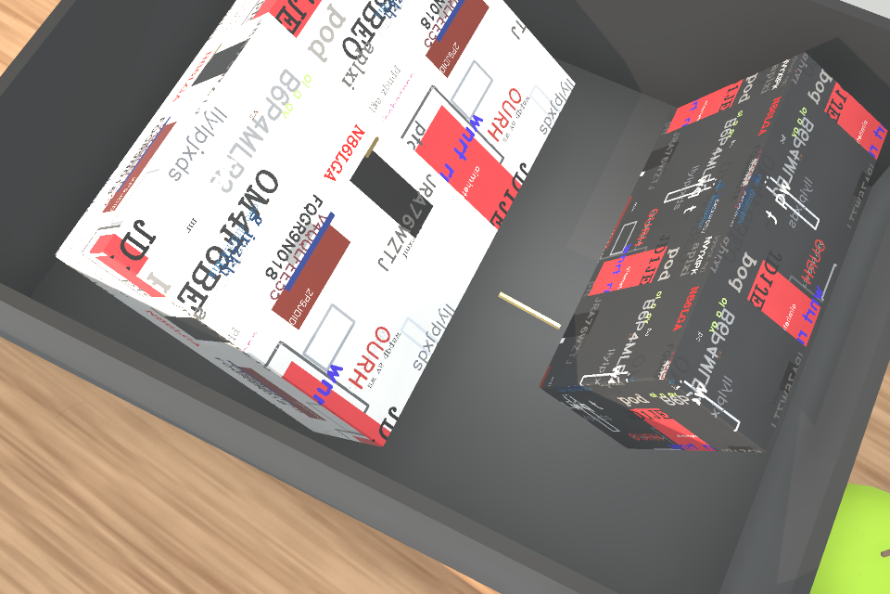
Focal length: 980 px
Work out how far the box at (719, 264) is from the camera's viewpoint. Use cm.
41.3 centimetres
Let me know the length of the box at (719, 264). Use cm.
19.9 centimetres
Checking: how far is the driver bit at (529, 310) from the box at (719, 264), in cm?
13.1 centimetres
